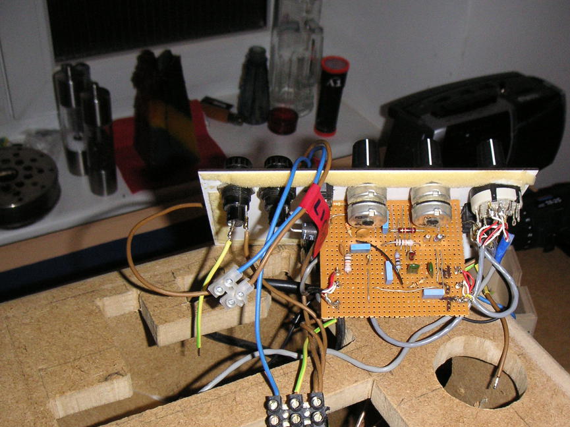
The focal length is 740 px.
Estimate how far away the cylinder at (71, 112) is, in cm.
115.9
